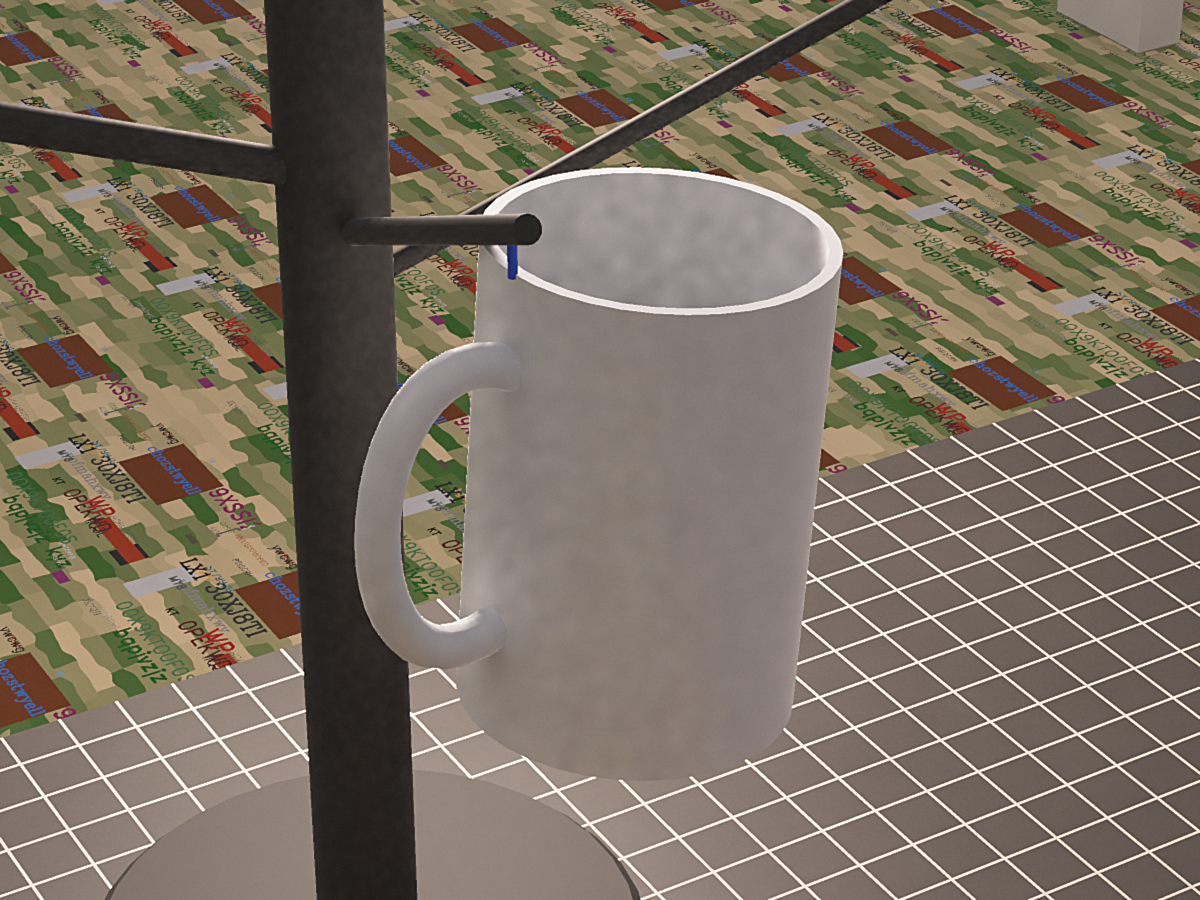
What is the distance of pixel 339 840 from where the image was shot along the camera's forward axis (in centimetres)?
82.6

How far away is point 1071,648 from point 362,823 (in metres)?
0.286

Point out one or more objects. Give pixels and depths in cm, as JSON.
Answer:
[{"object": "mug", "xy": [625, 474], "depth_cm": 64.9}]

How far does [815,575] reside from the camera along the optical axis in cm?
104.2

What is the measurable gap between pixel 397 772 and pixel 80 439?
5.650 feet

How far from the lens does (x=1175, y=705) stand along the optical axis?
97.5 centimetres

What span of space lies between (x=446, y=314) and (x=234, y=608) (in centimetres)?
49.0

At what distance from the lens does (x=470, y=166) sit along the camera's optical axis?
295.3cm

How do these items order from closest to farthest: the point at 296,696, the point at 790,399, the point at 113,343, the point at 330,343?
the point at 790,399 → the point at 330,343 → the point at 296,696 → the point at 113,343

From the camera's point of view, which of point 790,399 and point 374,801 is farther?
point 374,801

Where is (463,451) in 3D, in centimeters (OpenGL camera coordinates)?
(-11.1, -0.1, -248.2)

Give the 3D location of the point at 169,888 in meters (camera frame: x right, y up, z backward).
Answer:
(-0.123, -0.125, -0.873)

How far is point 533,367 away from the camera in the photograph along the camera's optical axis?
0.648 m

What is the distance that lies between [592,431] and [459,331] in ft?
6.630

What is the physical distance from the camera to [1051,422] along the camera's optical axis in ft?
3.715

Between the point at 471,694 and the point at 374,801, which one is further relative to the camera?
the point at 374,801

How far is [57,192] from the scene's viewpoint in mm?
2902

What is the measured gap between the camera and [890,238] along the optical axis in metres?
2.818
